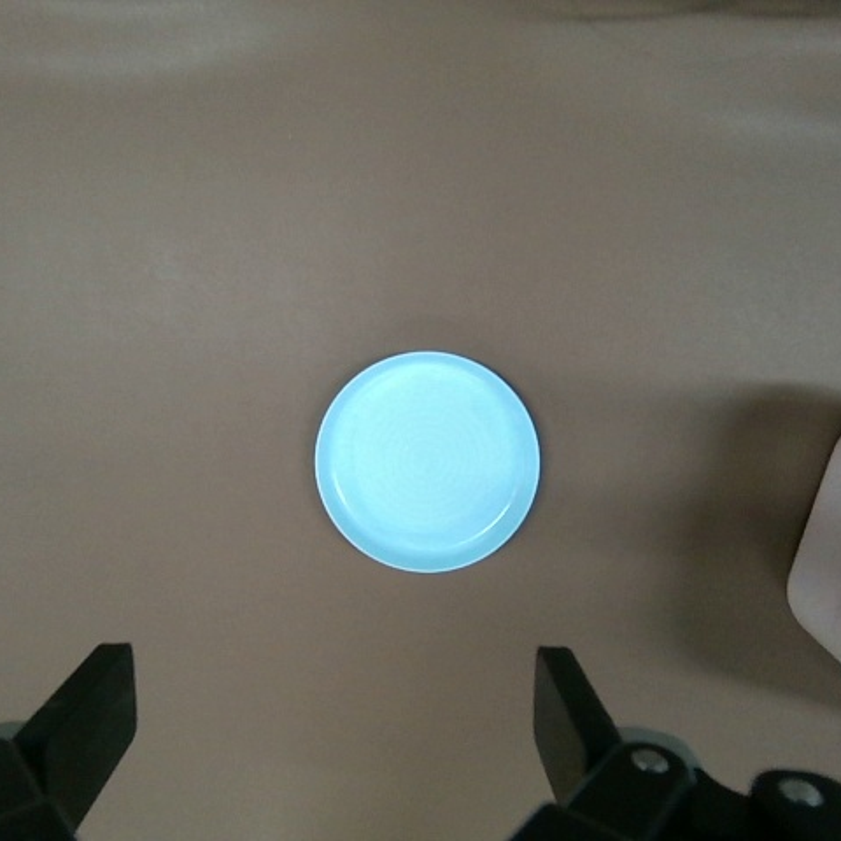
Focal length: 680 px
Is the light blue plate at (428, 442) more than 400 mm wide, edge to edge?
no
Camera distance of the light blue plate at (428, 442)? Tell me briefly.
Approximately 575 mm.
